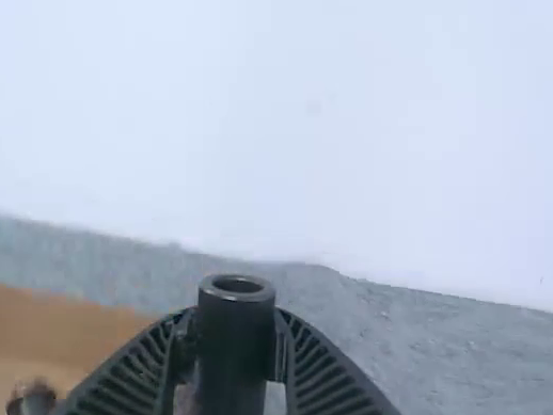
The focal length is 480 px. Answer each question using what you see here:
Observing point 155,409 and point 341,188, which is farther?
point 341,188

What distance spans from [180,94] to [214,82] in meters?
0.03

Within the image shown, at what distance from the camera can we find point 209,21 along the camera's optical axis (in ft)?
1.32

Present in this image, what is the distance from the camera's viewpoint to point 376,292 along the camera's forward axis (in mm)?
500

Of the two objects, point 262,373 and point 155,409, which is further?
point 262,373

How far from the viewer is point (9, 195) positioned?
0.48 m

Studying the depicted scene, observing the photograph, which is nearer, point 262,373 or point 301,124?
point 262,373

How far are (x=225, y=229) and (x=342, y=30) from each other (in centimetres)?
21.2

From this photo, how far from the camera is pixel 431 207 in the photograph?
0.48m

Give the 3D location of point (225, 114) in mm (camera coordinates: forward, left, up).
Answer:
(434, 46, 83)

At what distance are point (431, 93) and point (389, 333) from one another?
22.0 cm

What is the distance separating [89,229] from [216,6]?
0.26m

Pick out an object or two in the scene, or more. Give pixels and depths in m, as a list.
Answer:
- black sleeve [235, 321]: 0.112 m

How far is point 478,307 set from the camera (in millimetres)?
517

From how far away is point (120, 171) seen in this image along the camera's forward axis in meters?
0.46

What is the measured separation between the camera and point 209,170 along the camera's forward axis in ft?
1.49

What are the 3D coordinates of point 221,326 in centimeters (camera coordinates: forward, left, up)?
(11.3, 1.3, -2.8)

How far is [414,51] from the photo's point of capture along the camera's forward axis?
412 millimetres
